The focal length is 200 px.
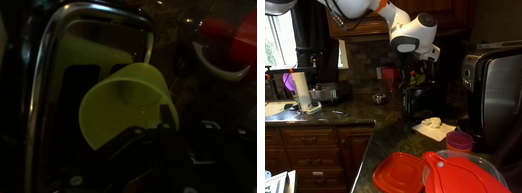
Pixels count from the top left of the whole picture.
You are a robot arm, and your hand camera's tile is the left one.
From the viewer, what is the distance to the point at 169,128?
4.85 inches

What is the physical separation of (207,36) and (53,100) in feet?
1.751

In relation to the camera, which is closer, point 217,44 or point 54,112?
point 54,112

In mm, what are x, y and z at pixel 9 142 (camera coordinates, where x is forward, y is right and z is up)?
(178, -103, -40)

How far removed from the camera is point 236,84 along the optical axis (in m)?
0.647

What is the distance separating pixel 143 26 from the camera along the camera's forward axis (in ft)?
0.630

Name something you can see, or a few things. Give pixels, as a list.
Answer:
- yellow cup (116, 115)

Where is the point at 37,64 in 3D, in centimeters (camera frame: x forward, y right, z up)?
(13.5, -6.0, 2.1)

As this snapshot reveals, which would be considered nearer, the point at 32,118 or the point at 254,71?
the point at 32,118

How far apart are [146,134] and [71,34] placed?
0.088 meters

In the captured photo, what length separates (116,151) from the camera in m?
0.101

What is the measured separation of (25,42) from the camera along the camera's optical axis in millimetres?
136

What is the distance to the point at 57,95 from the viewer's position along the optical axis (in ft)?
0.524

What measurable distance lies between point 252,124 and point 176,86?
0.299 meters

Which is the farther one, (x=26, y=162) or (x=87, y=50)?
(x=26, y=162)

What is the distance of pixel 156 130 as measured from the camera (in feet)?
0.426

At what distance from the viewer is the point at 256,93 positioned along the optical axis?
615mm

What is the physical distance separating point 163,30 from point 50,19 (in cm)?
47.1
